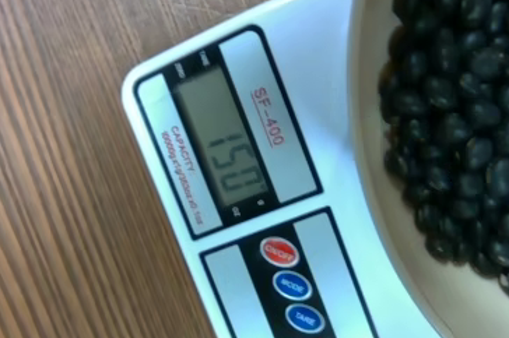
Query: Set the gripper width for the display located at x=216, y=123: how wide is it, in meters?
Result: Something like 0.020 m.
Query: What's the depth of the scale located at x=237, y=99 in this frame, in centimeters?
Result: Close to 17.1 cm.
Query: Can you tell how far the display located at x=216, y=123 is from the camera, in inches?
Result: I'd estimate 6.9 in.
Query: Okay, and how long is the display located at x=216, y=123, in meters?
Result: My estimate is 0.050 m.
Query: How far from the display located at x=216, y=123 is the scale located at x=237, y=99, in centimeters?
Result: Looks like 1.2 cm.
